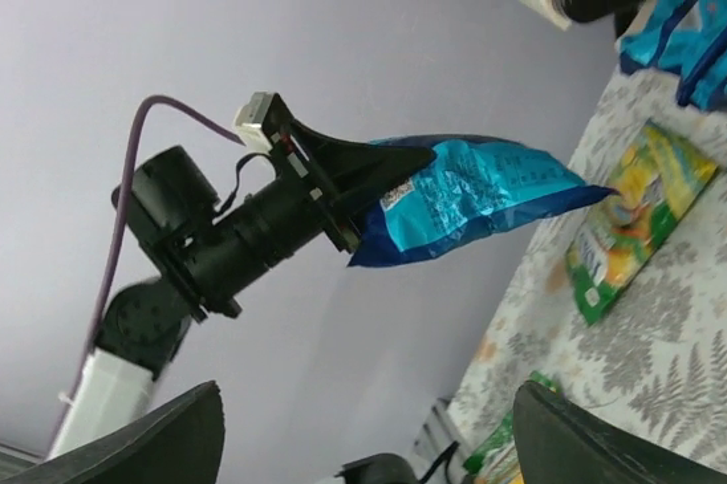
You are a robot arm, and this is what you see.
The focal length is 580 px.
my fingertips and the blue candy bag near (491, 186): how far apart in centimeters? Answer in a sentence.
Answer: Measured from the fingertips, the blue candy bag near (491, 186) is 28.8cm away.
